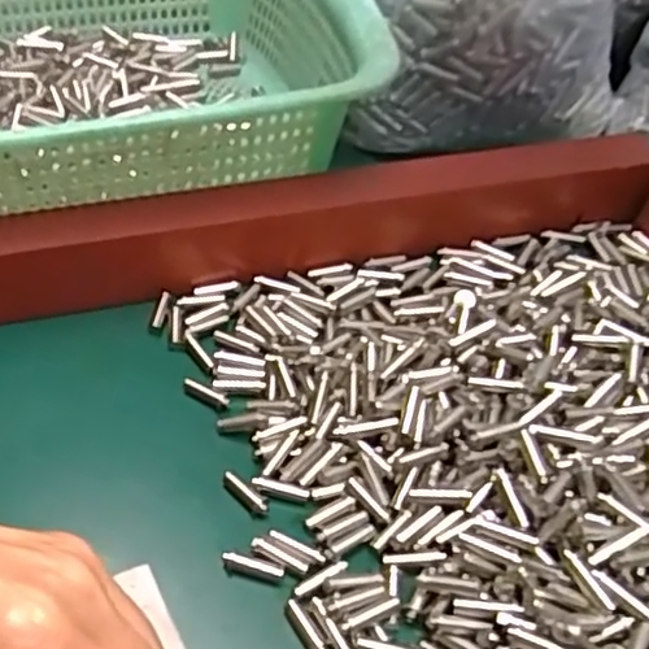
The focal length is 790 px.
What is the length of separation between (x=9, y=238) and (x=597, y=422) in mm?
237

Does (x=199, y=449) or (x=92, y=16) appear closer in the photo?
(x=199, y=449)

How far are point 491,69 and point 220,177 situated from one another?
0.14m

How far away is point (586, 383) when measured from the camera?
309 mm

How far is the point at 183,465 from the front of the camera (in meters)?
0.30

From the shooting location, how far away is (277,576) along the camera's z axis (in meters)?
0.26

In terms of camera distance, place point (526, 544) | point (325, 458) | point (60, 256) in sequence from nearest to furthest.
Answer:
1. point (526, 544)
2. point (325, 458)
3. point (60, 256)

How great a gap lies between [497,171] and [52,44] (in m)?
0.26

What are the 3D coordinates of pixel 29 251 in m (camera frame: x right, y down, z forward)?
(-0.118, -0.029, 0.310)

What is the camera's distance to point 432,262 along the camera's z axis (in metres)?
0.38

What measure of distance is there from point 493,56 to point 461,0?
3.0 cm

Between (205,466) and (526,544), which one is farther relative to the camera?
(205,466)

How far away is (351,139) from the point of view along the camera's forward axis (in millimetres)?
454

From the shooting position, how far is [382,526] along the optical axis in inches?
10.92

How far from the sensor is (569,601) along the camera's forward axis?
241 mm

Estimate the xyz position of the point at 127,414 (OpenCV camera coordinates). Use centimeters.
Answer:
(-8.1, 3.7, 31.6)

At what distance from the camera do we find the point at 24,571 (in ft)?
0.61

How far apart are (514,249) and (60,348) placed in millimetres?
220

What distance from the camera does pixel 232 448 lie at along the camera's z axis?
300 mm

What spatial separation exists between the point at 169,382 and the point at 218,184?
93mm

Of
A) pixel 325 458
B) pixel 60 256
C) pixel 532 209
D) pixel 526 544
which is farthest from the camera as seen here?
pixel 532 209

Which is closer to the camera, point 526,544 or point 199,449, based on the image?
point 526,544

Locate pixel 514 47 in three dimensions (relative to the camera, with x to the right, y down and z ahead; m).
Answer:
(0.086, -0.126, 0.390)
